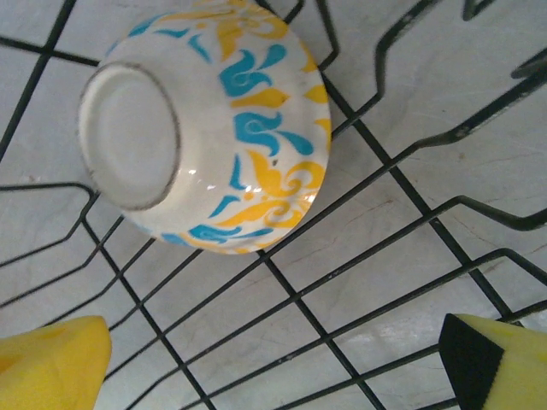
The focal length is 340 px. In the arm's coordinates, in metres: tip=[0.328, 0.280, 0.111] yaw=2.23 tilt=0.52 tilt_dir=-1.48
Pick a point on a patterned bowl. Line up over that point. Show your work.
Patterned bowl: pixel (204, 129)
Spot straight below the gripper: (353, 240)
Error right in the picture ~ -0.033 m
Error up in the picture ~ 0.056 m
Picture right, in the arm's axes = (cos(yaw), sin(yaw)) = (cos(2.23), sin(2.23)) = (-0.612, 0.790)
Picture up, in the arm's axes = (-sin(yaw), cos(yaw)) = (-0.790, -0.612)
Move = error right * picture right + error up * picture up = -0.033 * (-0.612, 0.790) + 0.056 * (-0.790, -0.612) = (-0.024, -0.060) m
Goal = tip + move = (0.328, 0.280) + (-0.024, -0.060) = (0.304, 0.220) m
Distance to move = sqrt((-0.024)**2 + (-0.060)**2) = 0.065 m
Already lined up (within 0.02 m)? 0.065 >= 0.02, so no
